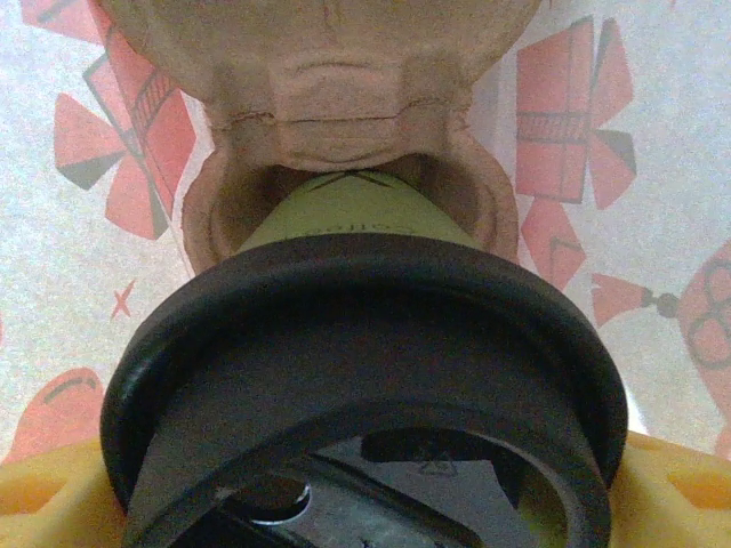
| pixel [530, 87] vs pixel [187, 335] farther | Pixel [530, 87] |
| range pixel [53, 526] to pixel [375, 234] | 59 mm |
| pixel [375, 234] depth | 67 mm |
